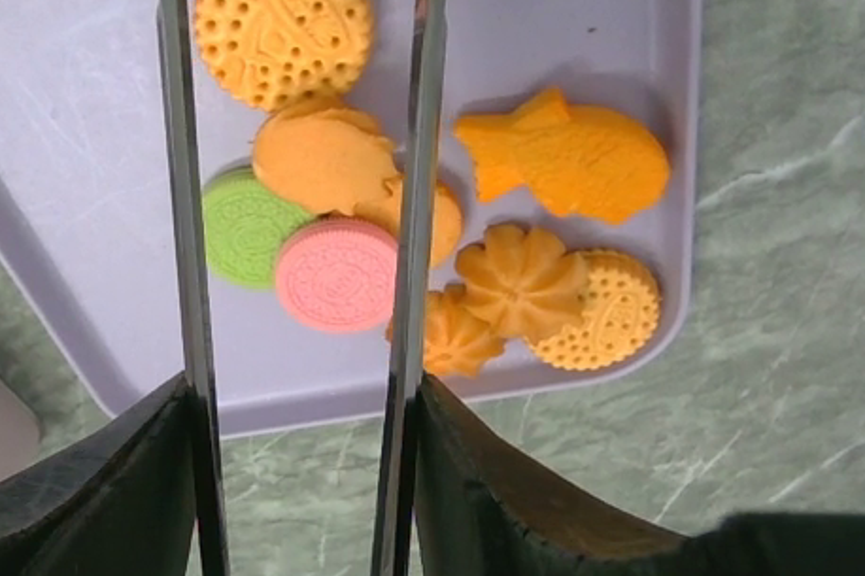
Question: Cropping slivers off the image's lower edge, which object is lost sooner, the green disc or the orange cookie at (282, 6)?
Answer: The green disc.

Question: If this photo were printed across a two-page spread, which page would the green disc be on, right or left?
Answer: Left.

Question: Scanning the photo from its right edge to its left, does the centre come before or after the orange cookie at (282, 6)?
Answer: Before.

